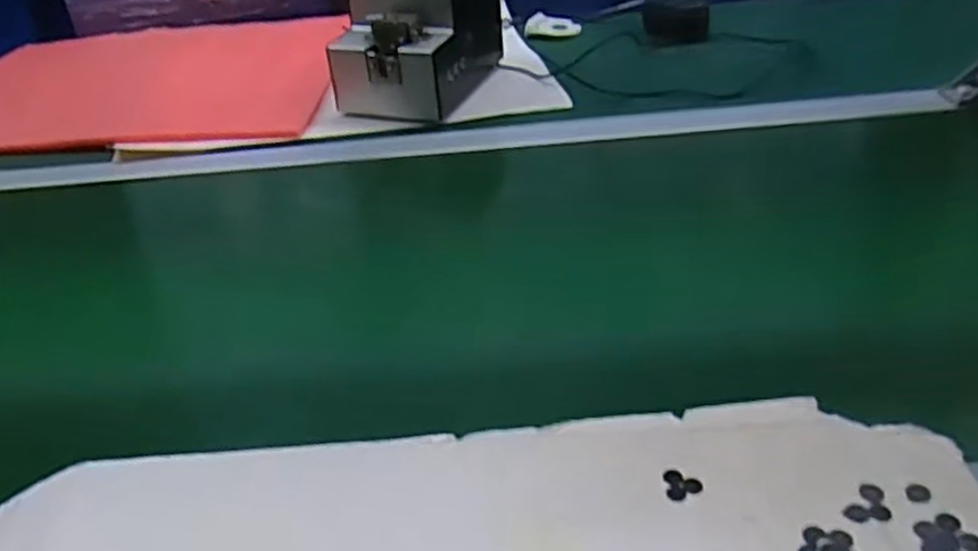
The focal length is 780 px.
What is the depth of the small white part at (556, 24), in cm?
102.9
